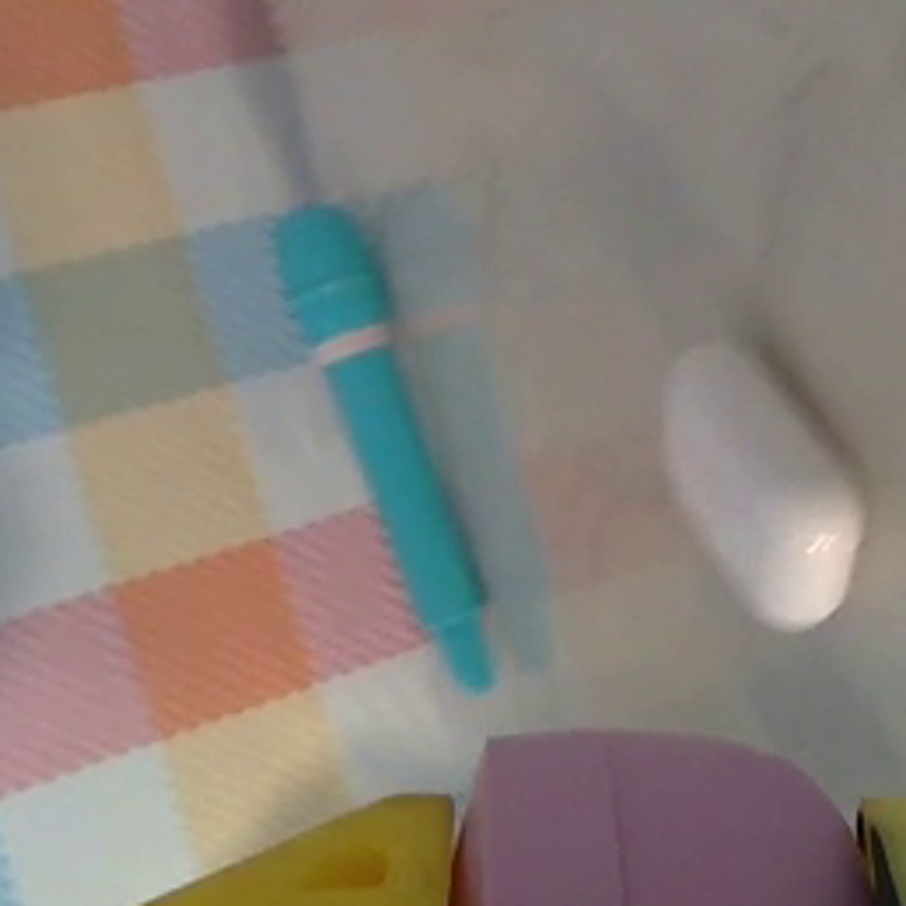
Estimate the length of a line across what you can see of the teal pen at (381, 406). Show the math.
Real size ≈ 23.5 cm
Endpoints: (305, 208), (488, 685)
Size in pixels = √((488 - 305)² + (685 - 208)²) = 511 px
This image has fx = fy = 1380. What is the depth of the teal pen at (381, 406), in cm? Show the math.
Depth = focal length × real size / size in pixels = 1380 × 23.5 / 511 = 63.5 cm
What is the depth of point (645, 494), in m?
0.394
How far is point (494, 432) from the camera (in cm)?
53.4
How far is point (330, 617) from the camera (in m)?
0.774
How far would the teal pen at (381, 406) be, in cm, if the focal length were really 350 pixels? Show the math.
Depth = focal length × real size / size in pixels = 350 × 23.5 / 511 = 16.1 cm
